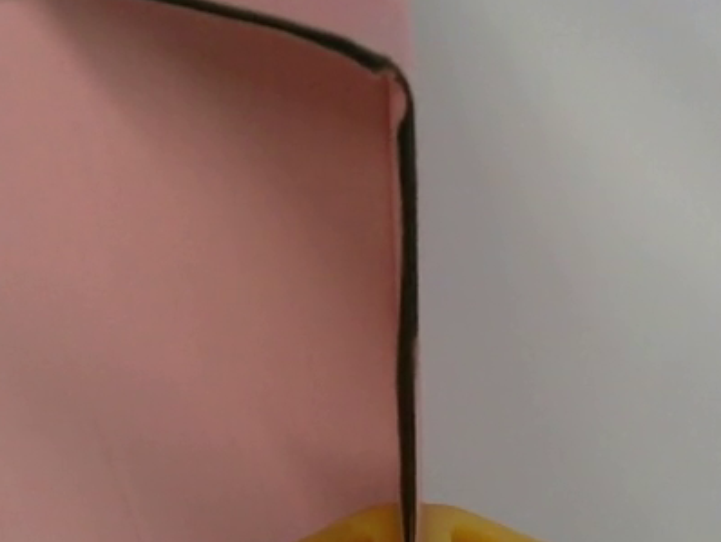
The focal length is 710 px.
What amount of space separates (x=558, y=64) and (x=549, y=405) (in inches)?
5.85

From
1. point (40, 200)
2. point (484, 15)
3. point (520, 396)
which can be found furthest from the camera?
point (484, 15)

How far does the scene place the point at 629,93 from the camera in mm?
320

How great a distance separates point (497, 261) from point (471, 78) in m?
0.08

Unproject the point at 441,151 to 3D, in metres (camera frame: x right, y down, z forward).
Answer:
(0.031, -0.045, 0.267)

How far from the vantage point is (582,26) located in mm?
317

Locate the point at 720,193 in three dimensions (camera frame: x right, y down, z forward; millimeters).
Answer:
(173, -37, 329)

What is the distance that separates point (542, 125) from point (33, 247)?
197mm

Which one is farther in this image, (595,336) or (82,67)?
(595,336)

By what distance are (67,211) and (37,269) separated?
0.02m

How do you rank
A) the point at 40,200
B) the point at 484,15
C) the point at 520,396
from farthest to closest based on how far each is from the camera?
the point at 484,15 > the point at 520,396 > the point at 40,200

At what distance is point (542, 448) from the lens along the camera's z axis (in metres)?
0.25

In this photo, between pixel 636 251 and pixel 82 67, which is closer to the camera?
pixel 82 67

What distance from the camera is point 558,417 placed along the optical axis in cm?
25.9

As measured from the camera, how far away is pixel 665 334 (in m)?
0.29

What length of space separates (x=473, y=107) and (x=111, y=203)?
144 mm

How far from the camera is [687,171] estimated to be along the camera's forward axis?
0.32 metres

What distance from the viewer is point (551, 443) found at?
0.836 feet

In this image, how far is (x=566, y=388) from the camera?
26.4 centimetres

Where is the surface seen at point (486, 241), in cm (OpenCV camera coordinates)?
(4.8, -1.1, 26.5)

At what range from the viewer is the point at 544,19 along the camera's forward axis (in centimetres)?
30.8

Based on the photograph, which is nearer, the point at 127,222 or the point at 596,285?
the point at 127,222

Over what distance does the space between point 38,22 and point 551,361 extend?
0.20 m
